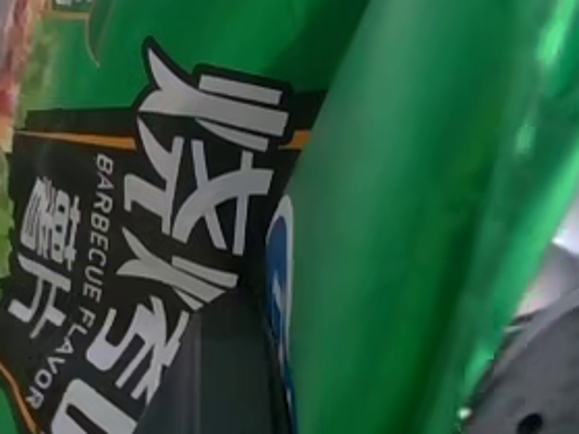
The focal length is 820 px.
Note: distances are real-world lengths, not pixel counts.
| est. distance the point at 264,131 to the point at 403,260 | 3.3 cm. |
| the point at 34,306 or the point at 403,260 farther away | The point at 34,306. |
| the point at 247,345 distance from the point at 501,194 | 2.8 cm. |
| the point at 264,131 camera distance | 9.3 cm. |
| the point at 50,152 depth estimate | 12.7 cm. |
